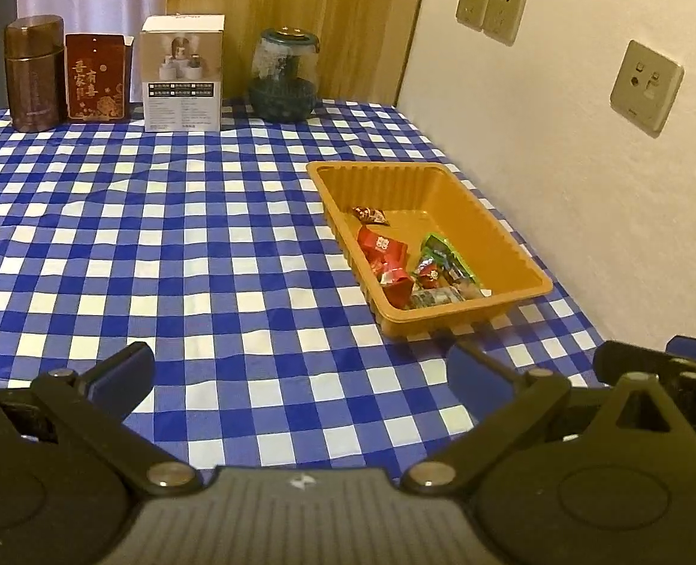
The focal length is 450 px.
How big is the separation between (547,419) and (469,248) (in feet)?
1.662

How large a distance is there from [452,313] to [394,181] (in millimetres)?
264

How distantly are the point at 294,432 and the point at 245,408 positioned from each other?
4.6 cm

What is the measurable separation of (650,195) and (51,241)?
0.707 meters

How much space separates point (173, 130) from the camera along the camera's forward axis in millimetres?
689

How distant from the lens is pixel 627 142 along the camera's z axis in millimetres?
446

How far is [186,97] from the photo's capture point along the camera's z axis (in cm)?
65.5

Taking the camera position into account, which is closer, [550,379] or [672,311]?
[550,379]

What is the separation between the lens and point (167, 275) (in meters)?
0.455

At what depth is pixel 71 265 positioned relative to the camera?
0.428m

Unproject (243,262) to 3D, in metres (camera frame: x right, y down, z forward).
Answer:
(-0.118, -0.022, 0.495)

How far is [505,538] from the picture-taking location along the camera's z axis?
5.0 centimetres

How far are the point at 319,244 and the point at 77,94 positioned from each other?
0.507 metres

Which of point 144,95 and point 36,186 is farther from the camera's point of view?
point 144,95

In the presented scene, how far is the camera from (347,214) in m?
0.600

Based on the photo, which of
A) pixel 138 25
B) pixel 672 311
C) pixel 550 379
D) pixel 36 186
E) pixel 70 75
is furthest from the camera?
pixel 138 25

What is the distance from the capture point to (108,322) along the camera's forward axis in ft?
1.282

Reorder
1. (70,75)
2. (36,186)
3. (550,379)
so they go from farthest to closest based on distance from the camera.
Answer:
(70,75), (36,186), (550,379)

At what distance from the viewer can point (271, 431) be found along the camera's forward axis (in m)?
0.352

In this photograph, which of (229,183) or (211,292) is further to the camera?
(229,183)

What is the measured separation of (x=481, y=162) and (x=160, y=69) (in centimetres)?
55.5

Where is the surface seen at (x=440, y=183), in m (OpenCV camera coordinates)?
(0.134, -0.139, 0.620)

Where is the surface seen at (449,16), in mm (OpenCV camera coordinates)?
(205, -494, 724)
